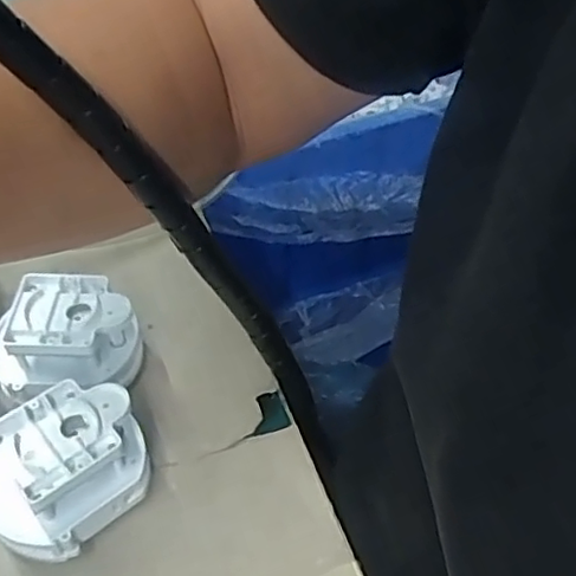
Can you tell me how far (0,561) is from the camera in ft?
1.032

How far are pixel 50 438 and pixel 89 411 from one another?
0.019 m

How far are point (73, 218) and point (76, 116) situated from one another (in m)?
0.049

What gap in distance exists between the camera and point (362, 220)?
870 millimetres

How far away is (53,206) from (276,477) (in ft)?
0.552

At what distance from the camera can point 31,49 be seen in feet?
0.686

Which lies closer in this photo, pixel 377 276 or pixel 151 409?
pixel 151 409

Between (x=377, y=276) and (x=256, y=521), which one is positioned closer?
(x=256, y=521)

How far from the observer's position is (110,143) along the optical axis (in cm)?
23.6

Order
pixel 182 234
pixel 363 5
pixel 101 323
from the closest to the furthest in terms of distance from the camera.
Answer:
pixel 363 5 < pixel 182 234 < pixel 101 323

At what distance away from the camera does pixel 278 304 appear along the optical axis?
976mm

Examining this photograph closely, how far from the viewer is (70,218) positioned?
26.1 centimetres

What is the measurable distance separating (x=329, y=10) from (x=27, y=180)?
0.118 meters

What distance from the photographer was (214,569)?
313 mm

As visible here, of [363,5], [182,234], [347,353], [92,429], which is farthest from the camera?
[347,353]

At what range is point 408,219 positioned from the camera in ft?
3.048

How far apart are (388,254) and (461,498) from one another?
0.814 metres

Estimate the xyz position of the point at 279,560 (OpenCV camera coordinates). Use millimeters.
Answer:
(-3, 121, 316)

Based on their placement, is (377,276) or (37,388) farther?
(377,276)

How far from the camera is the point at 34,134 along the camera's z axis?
0.221 meters

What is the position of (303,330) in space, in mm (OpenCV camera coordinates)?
(23, 59, 985)

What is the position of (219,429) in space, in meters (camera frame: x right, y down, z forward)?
(-0.034, 0.071, 0.358)

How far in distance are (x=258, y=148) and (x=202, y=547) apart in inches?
7.19
